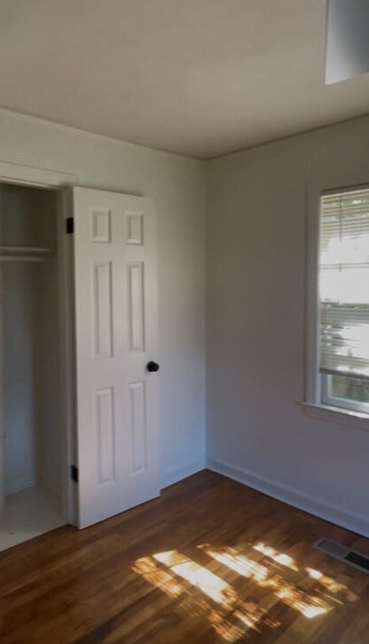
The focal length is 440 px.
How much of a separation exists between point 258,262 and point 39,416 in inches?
78.2

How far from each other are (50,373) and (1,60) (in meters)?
2.03

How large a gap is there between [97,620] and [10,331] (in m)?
1.93

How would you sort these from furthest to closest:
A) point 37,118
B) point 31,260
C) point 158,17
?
point 31,260 → point 37,118 → point 158,17

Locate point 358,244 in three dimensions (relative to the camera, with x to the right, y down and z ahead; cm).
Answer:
(103, -47, 261)

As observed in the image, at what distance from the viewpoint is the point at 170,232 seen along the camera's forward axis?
3.23 meters

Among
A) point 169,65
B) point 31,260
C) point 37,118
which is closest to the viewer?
point 169,65

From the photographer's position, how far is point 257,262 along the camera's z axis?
3.14 meters

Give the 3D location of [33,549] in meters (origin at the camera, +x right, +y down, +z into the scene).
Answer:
(-0.87, 1.31, 2.57)

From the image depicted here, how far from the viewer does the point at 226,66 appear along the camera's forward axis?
1841 millimetres

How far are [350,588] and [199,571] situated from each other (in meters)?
0.75

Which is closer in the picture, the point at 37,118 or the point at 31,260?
the point at 37,118

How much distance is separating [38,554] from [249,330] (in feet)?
6.38

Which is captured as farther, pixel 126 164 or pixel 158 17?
pixel 126 164

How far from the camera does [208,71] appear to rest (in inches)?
74.1

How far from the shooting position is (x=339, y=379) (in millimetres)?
2817

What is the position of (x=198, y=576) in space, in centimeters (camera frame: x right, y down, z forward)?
(7, 131, 234)

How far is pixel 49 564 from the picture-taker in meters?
2.43

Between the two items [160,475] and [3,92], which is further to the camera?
[160,475]

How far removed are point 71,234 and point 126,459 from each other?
1518 mm

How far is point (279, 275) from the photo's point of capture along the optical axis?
301cm

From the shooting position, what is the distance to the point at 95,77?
1922 millimetres

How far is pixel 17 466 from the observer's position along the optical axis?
10.8 feet
